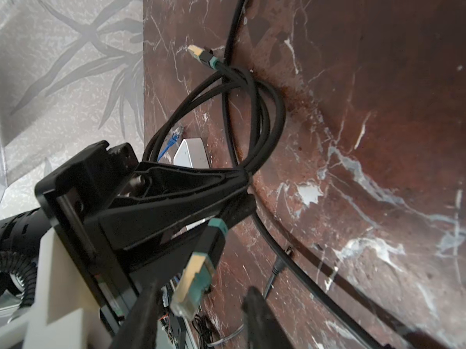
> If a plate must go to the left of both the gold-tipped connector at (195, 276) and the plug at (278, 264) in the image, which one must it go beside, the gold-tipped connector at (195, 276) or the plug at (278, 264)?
The gold-tipped connector
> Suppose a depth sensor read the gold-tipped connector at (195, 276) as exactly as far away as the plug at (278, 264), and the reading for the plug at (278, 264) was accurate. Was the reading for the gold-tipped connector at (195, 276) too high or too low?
Too high
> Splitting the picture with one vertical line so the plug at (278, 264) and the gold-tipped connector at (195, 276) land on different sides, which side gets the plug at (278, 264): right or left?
Right
